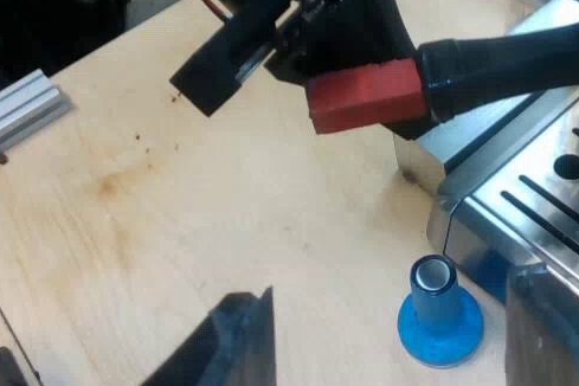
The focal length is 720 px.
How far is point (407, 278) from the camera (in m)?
0.46
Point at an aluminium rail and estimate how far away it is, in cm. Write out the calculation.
Position in the image: (20, 115)
Edges: (1, 91), (30, 135)
Size in the image = √((30 - 1)² + (135 - 91)²) = 53 px
Actual size ≈ 4.4 cm
Distance = focal length × actual size / size in the image = 720 × 4.4 / 53 = 59.8 cm
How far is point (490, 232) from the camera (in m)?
0.41
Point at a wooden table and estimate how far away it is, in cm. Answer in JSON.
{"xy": [162, 226], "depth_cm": 50.8}
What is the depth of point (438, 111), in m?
0.32
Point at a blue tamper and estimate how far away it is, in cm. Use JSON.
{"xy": [439, 319], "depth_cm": 39.7}
